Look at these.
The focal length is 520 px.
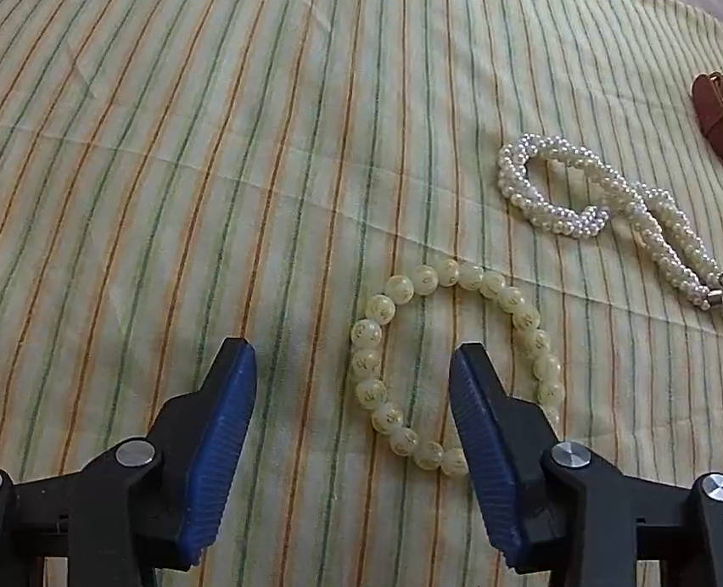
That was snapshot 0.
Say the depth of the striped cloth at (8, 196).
about 4.7 inches
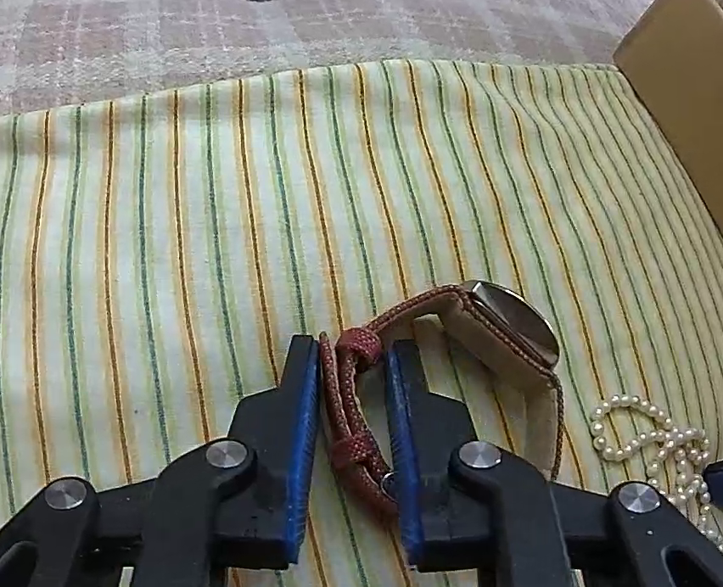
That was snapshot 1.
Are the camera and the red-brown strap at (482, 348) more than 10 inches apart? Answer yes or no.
no
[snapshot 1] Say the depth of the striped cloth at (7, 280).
about 4.1 inches
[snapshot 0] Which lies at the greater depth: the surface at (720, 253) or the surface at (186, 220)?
the surface at (720, 253)
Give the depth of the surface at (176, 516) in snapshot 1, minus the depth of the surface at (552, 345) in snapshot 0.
-3.2 inches
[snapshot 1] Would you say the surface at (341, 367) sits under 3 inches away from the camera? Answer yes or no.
no
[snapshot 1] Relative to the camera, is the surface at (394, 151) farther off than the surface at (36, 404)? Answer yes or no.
yes
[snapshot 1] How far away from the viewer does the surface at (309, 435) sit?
about 3.6 inches
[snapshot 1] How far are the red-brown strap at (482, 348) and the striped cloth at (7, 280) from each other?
about 4.5 inches
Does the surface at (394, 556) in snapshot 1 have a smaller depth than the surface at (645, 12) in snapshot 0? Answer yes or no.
yes
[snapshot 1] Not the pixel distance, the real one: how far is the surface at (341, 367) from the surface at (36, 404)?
about 2.7 inches
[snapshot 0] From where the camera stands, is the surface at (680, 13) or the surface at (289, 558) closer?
the surface at (289, 558)
